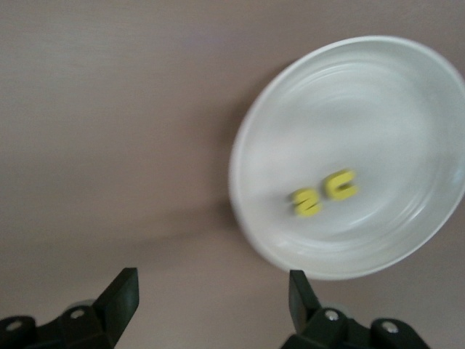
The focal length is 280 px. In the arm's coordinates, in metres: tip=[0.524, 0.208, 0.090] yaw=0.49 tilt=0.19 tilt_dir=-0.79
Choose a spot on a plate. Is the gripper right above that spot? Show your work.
Plate: pixel (370, 107)
Spot straight below the gripper: (215, 212)
Offset right in the picture ≈ 0.129 m
Offset up in the picture ≈ 0.091 m
Picture right, in the arm's axes = (cos(yaw), sin(yaw)) = (cos(0.49), sin(0.49)) = (0.882, 0.471)
Picture up, in the arm's axes = (-sin(yaw), cos(yaw)) = (-0.471, 0.882)
Move = offset right * picture right + offset up * picture up = 0.129 * (0.882, 0.471) + 0.091 * (-0.471, 0.882) = (0.071, 0.141) m
Target = tip + move = (0.524, 0.208) + (0.071, 0.141) = (0.595, 0.349) m
Distance to move = sqrt(0.071^2 + 0.141^2) = 0.158 m
Lined up (within 0.02 m)? 0.158 >= 0.02, so no
